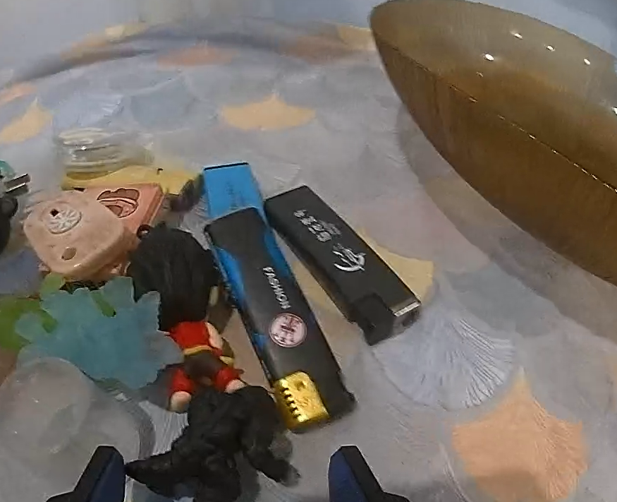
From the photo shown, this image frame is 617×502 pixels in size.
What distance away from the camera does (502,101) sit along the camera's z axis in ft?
0.887

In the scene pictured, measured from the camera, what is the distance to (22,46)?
39.9cm

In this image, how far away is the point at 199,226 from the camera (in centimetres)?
19.5

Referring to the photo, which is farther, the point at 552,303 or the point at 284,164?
the point at 284,164

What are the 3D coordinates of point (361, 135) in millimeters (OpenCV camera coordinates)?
(33, -69, 252)

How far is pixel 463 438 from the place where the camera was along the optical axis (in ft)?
0.420

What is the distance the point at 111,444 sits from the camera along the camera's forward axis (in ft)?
0.397

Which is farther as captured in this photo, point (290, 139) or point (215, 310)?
point (290, 139)

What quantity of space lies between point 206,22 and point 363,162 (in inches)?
7.58

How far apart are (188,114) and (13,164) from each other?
0.125 m

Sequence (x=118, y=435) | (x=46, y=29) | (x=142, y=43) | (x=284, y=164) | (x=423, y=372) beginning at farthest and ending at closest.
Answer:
(x=46, y=29)
(x=142, y=43)
(x=284, y=164)
(x=423, y=372)
(x=118, y=435)

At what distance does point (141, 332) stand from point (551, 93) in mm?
311

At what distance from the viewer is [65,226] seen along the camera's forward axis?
0.498 feet

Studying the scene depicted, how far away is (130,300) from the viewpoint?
129mm

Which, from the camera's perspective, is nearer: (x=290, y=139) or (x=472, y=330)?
(x=472, y=330)

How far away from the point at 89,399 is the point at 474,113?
15.1cm

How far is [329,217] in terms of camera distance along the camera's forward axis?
183 mm

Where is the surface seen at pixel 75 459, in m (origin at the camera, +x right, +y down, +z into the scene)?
(-0.071, 0.063, 0.109)

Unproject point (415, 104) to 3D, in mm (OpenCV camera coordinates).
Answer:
(47, -63, 175)

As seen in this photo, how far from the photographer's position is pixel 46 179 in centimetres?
22.8

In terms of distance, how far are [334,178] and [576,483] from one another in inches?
6.86

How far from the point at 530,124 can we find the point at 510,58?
0.164 ft

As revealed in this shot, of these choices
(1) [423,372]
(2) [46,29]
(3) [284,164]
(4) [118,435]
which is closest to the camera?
(4) [118,435]
